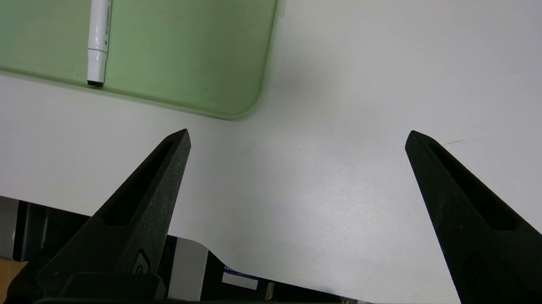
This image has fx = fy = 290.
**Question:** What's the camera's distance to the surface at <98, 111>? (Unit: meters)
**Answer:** About 0.312m

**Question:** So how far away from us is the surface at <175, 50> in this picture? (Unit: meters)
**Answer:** About 0.298m

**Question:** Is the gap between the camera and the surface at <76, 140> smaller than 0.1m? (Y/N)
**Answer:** N

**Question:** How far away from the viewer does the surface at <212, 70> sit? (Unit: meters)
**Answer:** About 0.297m

